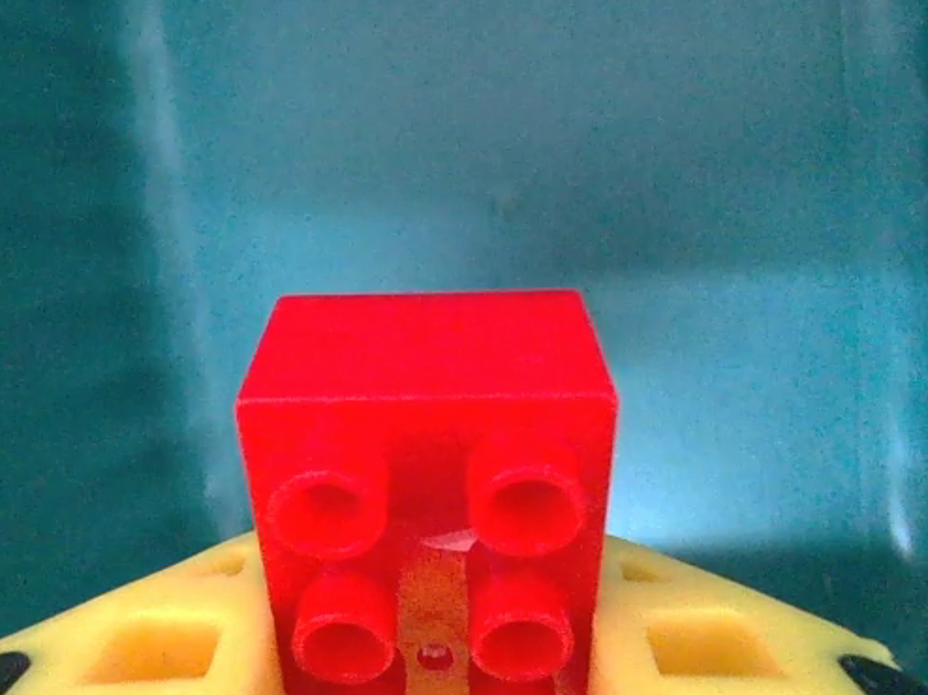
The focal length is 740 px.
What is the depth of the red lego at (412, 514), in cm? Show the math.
Actual size ~ 3.1 cm
Endpoints: (254, 514), (603, 514)
Size in the image = 603 - 254 = 349 px
Distance from the camera = focal length * actual size / size in the image = 740 * 3.1 / 349 = 6.6 cm
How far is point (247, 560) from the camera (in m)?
0.082
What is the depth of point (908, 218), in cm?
12.0
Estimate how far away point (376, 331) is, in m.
0.070
